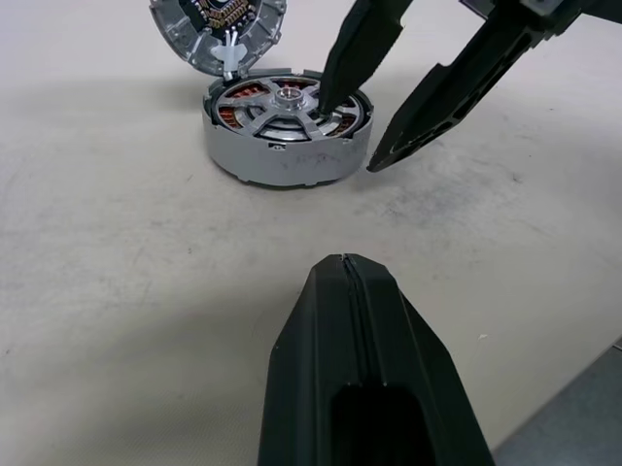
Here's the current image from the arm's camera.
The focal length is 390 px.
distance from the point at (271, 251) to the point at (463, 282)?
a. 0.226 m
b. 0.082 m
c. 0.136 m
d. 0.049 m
b. 0.082 m

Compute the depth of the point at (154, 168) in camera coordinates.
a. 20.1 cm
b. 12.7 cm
a. 20.1 cm

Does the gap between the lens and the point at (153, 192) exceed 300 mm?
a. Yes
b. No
b. No

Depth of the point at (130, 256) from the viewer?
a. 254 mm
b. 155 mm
b. 155 mm

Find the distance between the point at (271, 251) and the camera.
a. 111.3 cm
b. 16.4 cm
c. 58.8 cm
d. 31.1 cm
b. 16.4 cm

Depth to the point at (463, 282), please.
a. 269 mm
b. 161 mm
b. 161 mm

